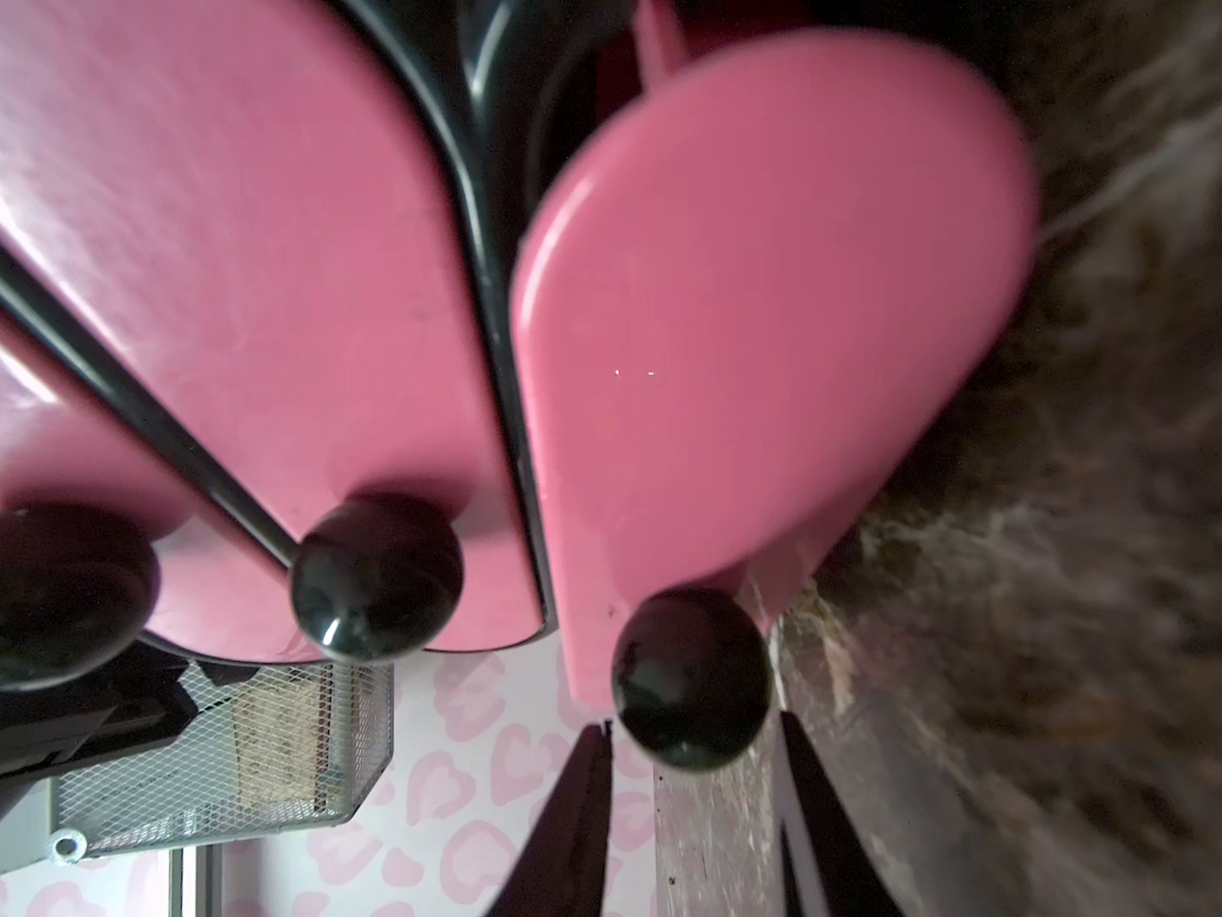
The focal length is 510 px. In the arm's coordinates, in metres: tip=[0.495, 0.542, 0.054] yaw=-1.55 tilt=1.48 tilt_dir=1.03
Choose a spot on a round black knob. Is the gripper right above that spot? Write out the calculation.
Round black knob: pixel (691, 670)
Spot straight below the gripper: (874, 749)
Offset right in the image ≈ 0.010 m, after correcting for the viewing angle (in raw pixels, the point is left of the landing spot)
Offset up in the image ≈ 0.017 m
Image right, in the arm's axes = (cos(yaw), sin(yaw)) = (cos(-1.55), sin(-1.55)) = (0.021, -1.000)
Image up, in the arm's axes = (-sin(yaw), cos(yaw)) = (1.000, 0.021)
Move = offset right × image right + offset up × image up = 0.010 × (0.021, -1.000) + 0.017 × (1.000, 0.021) = (0.017, -0.010) m
New position = tip + move = (0.495, 0.542) + (0.017, -0.010) = (0.512, 0.532) m
Distance to move = √(0.017² + (-0.010)²) = 0.01972 m
Lined up (within 0.02 m)? 0.01972 < 0.02, so yes
